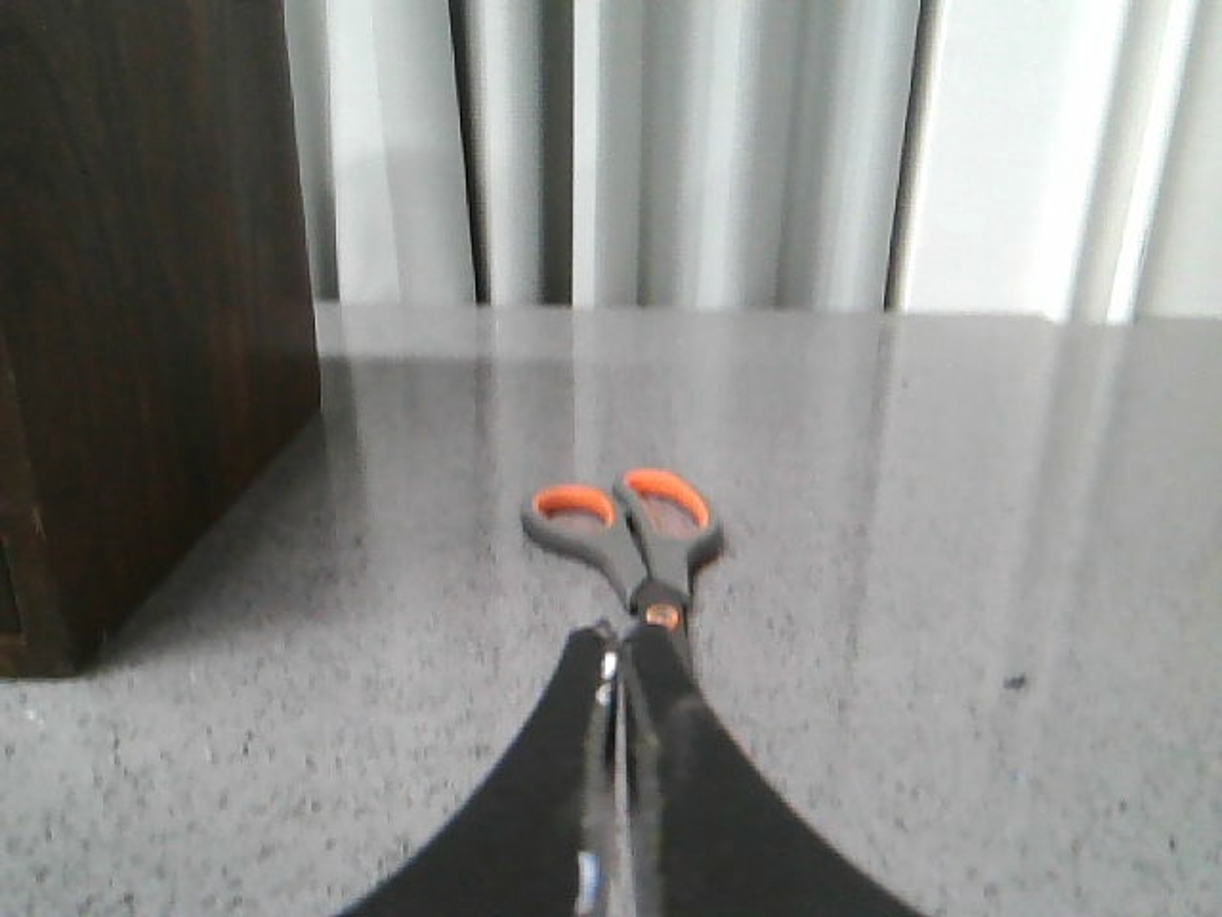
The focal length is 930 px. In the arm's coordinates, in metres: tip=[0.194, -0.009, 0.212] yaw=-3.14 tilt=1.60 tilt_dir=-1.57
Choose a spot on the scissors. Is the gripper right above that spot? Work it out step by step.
Scissors: pixel (629, 526)
Going straight down, the gripper lands: below the image
Error right in the image ≈ 0.006 m
Error up in the image ≈ 0.252 m
Image right, in the arm's axes = (cos(yaw), sin(yaw)) = (cos(-3.14), sin(-3.14)) = (-1.000, -0.002)
Image up, in the arm's axes = (-sin(yaw), cos(yaw)) = (0.002, -1.000)
Move = error right · image right + error up · image up = 0.006 · (-1.000, -0.002) + 0.252 · (0.002, -1.000) = (-0.005, -0.252) m
Goal = tip + move = (0.194, -0.009) + (-0.005, -0.252) = (0.189, -0.261) m
Distance to move = √((-0.005)² + (-0.252)²) = 0.252 m
Lined up (within 0.02 m)? 0.252 ≥ 0.02, so no
